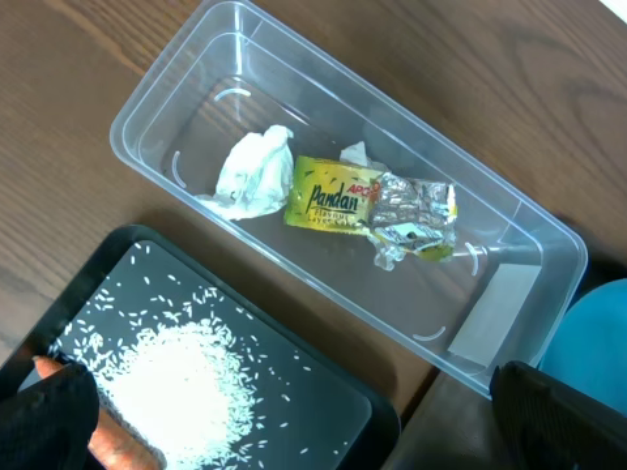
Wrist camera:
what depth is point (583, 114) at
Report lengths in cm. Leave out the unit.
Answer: 43.7
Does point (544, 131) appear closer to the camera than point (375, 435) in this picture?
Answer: no
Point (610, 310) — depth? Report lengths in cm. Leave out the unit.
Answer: 41.4
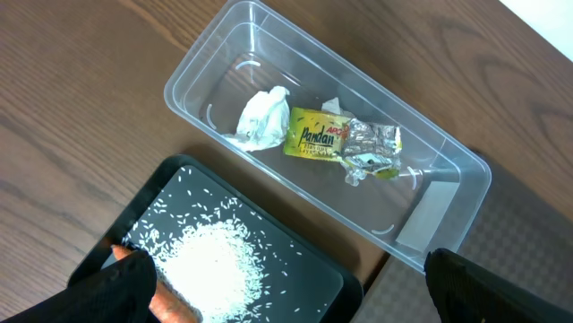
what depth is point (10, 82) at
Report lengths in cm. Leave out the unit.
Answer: 32.7
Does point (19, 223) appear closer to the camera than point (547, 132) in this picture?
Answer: yes
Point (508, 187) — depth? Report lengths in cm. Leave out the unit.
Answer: 41.1
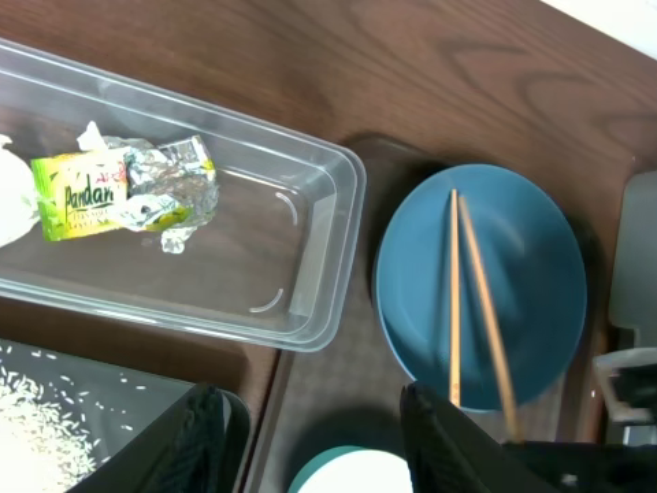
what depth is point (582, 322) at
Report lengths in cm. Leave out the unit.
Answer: 38.7
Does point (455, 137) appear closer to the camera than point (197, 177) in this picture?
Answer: no
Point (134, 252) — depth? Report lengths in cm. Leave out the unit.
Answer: 33.1
